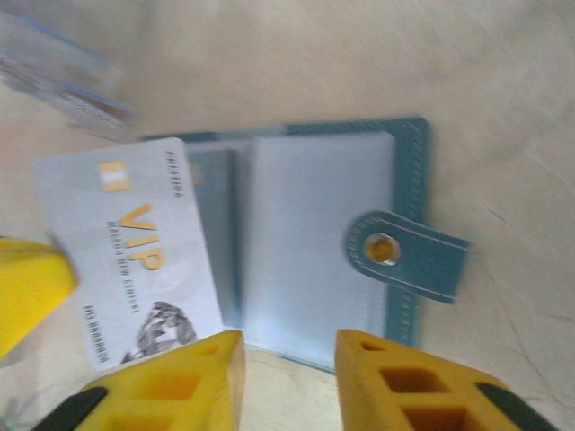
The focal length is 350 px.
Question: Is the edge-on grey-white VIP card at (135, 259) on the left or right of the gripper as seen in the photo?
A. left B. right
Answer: A

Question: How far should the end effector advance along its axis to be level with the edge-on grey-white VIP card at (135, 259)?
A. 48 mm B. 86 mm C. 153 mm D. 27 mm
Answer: A

